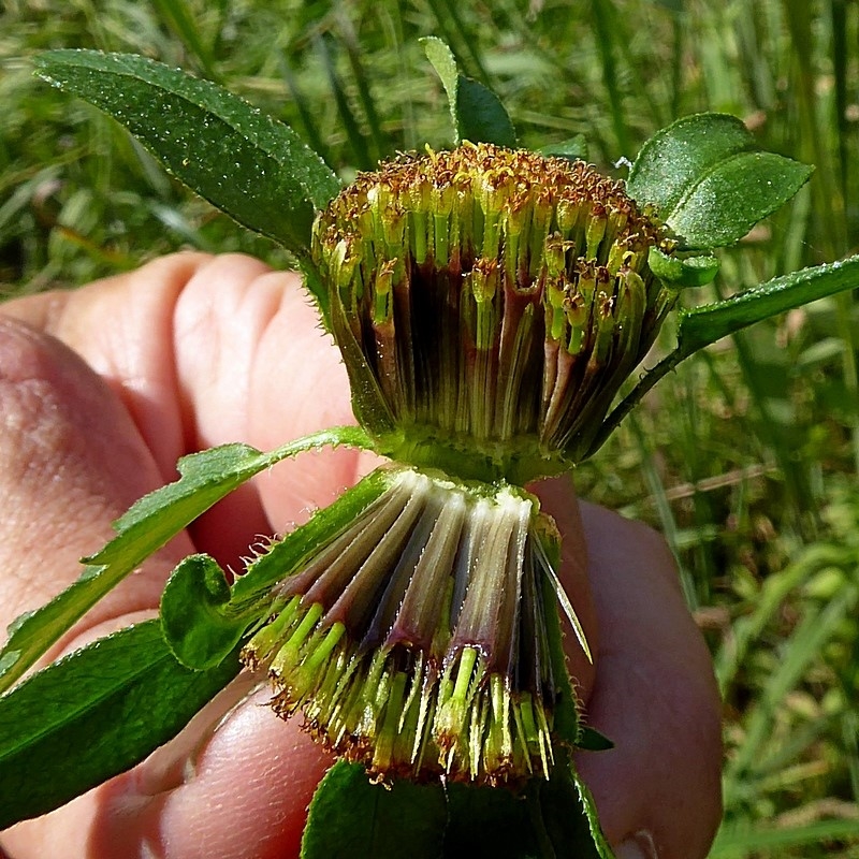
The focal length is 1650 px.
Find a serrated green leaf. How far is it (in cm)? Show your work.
Position in the image: (205, 139)
Edge pixels: (53, 51), (321, 207)
Apparent size = √((321 − 53)² + (207 − 51)²) = 310 px
Physical size ≈ 2.0 cm
Distance = focal length × physical size / apparent size = 1650 × 2.0 / 310 = 10.6 cm
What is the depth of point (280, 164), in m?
0.108
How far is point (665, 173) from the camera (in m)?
0.109
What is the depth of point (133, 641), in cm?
10.2
